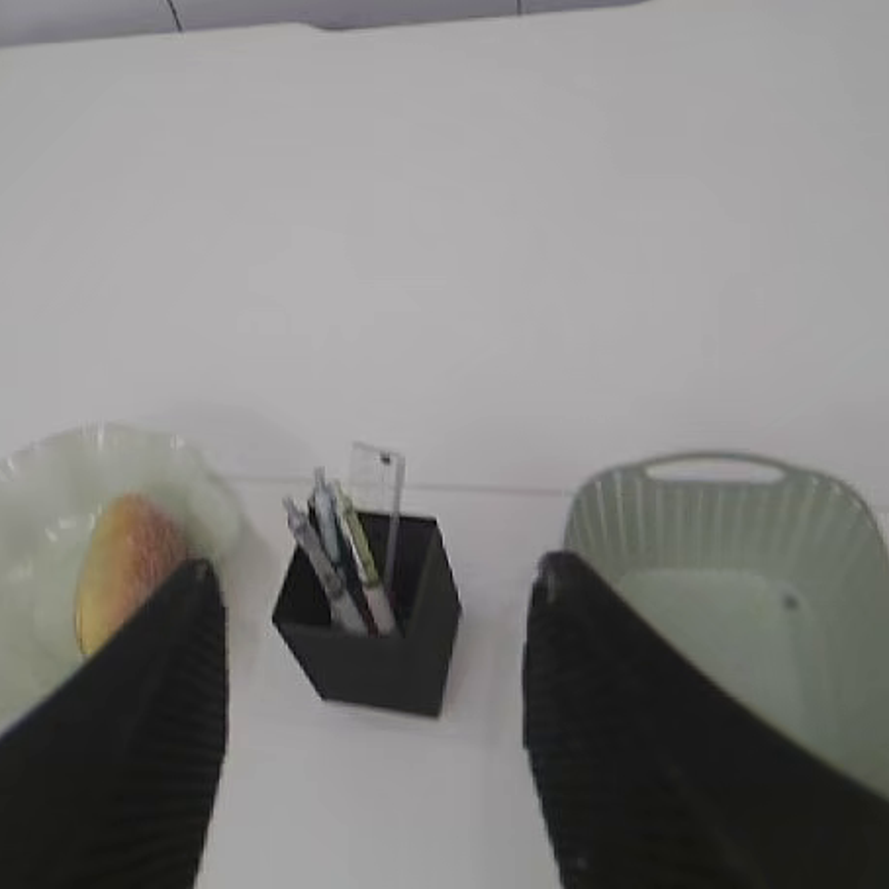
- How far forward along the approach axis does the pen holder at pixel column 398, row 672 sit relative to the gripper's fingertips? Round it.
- Moving straight along its axis, the tool tip reaches the level of the pen holder at pixel column 398, row 672 after 12 in.
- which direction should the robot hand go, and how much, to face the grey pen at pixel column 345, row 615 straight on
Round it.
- Getting the TCP in line with the grey pen at pixel column 345, row 615 takes 0 in to the left and 10 in down.
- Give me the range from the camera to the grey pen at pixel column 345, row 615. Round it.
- From the look of it, the grey pen at pixel column 345, row 615 is 20 in from the camera.
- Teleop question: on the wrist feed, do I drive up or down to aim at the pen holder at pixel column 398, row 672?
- In the camera picture, the vertical way to aim at the pen holder at pixel column 398, row 672 is down.
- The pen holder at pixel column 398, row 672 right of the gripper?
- yes
